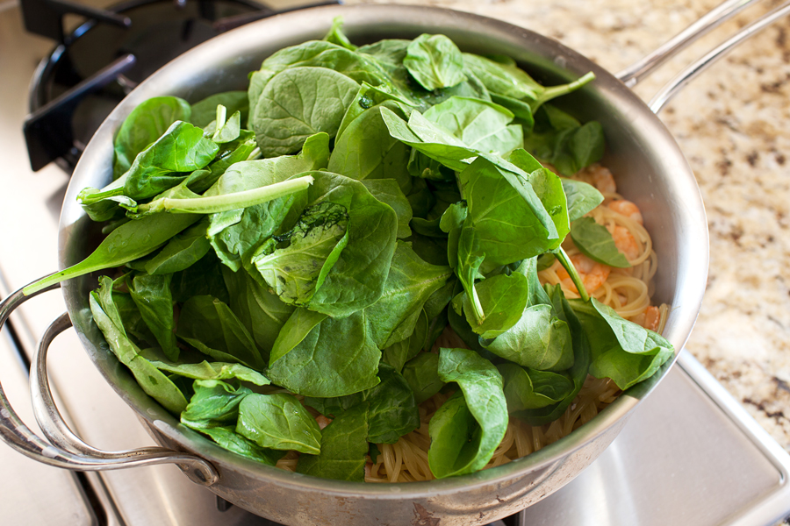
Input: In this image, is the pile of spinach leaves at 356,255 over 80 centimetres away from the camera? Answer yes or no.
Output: no
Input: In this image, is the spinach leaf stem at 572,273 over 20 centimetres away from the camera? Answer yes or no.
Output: yes
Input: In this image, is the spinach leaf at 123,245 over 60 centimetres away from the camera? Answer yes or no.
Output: no
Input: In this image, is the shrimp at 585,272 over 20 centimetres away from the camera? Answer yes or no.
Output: yes
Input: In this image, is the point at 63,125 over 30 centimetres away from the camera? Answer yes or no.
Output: yes
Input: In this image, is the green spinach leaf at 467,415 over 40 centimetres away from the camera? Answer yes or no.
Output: no
